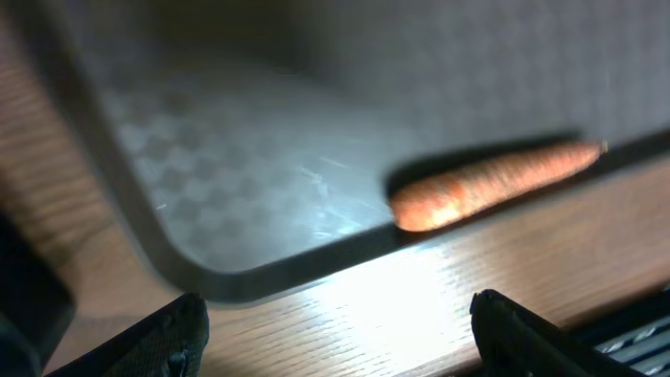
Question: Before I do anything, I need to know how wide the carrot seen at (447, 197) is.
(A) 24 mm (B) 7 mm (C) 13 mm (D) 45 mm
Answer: (A) 24 mm

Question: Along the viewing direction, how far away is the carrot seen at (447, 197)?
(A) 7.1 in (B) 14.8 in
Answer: (A) 7.1 in

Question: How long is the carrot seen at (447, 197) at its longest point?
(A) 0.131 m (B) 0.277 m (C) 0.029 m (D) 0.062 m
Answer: (A) 0.131 m

